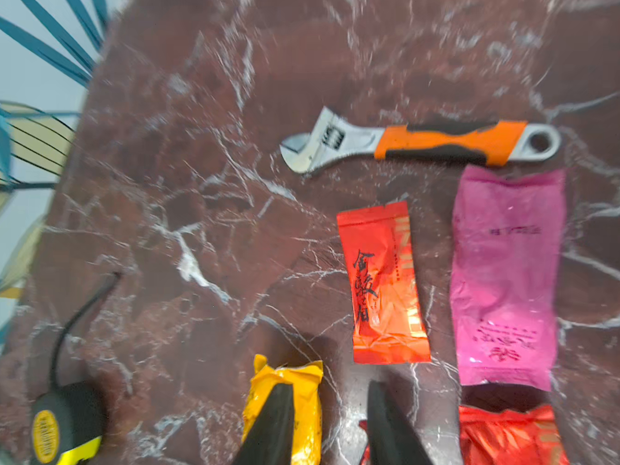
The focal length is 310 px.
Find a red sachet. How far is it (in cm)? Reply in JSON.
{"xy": [390, 338], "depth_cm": 22.6}
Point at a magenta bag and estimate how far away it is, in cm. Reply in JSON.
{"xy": [507, 215], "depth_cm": 18.0}
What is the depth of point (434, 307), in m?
0.229
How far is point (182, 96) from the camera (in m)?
0.330
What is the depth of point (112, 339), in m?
0.316
